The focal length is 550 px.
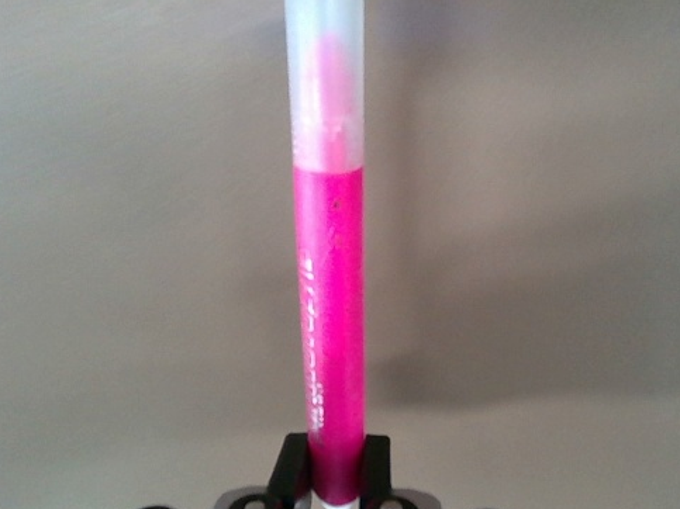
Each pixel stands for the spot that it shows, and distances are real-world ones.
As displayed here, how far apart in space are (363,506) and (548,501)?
0.370ft

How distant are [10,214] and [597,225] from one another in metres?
0.181

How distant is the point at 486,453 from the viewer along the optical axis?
192 millimetres

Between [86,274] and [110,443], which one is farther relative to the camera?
[110,443]

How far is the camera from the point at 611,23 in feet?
0.413

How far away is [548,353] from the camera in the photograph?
16.9 centimetres

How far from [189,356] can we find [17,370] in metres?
0.072

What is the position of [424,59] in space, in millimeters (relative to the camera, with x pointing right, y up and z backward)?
(21, 49, -137)

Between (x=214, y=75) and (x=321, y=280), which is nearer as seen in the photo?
(x=321, y=280)

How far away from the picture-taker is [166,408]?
0.209 m

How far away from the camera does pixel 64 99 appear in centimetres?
16.0

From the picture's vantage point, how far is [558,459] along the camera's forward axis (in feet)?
0.615

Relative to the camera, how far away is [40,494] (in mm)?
247

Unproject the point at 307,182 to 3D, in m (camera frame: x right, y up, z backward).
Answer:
(-0.007, 0.015, -0.114)

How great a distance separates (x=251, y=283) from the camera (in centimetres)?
17.7

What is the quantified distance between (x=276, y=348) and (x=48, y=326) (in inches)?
3.31

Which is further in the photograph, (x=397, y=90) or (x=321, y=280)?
(x=397, y=90)

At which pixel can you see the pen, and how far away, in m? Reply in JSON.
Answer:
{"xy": [327, 284], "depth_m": 0.120}
